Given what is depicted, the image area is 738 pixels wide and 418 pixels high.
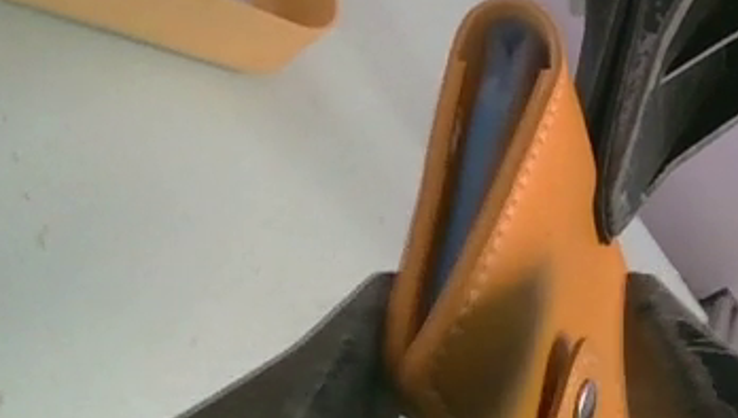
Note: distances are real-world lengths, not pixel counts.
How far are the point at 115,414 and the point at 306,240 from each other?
12.8 cm

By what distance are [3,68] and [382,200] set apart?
188 mm

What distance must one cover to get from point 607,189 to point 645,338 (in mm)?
80

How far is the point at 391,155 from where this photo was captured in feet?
1.61

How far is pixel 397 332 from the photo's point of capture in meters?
0.12

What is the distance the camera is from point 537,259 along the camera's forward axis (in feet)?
0.49

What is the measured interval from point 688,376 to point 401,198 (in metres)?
0.39

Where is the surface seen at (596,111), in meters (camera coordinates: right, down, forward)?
(0.050, -0.021, 0.192)

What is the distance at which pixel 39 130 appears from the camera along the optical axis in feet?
1.10

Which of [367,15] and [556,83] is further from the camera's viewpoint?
[367,15]

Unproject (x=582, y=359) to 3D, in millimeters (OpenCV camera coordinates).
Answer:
(41, 29, 169)

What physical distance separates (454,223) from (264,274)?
0.817 ft

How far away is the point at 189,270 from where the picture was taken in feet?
1.16

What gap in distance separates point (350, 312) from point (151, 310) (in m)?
0.22

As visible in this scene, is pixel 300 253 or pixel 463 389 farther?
pixel 300 253

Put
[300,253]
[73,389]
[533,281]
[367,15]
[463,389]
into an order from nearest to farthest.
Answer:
[463,389] < [533,281] < [73,389] < [300,253] < [367,15]

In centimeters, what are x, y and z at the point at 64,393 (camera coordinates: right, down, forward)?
(-8.9, 5.5, 29.3)

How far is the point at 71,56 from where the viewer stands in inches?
14.36

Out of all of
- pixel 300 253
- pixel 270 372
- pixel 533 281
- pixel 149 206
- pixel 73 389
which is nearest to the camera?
pixel 270 372

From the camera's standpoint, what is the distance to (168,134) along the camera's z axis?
0.38m

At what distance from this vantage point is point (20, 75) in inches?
13.49

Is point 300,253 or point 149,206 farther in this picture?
point 300,253

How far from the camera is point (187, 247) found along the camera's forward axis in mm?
356
